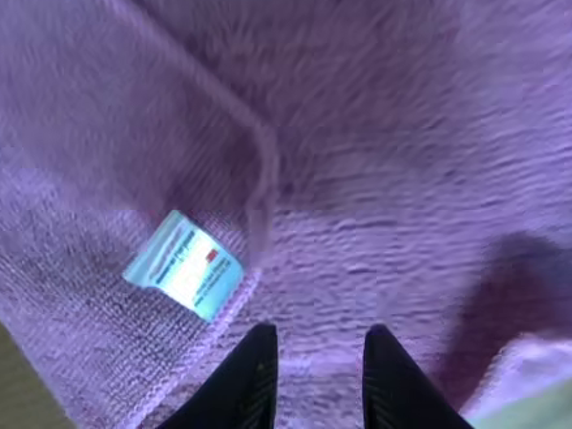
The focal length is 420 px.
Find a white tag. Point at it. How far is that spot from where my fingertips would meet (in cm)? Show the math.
Where the fingertips would meet: at (314, 344), depth ≈ 9.5 cm
White tag: at (185, 262), depth ≈ 12.7 cm
Ahead = object depth - fingertip depth = 12.7 - 9.5 = 3.2 cm
Right of the fingertips ≈ -3.9 cm
Down from the fingertips ≈ -1.3 cm
Straight-line distance = √(ahead² + right² + down²) = √(3.2² + (-3.9)² + (-1.3)²) = 5.2 cm
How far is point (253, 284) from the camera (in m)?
0.13
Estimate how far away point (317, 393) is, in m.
0.14
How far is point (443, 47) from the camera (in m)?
0.11
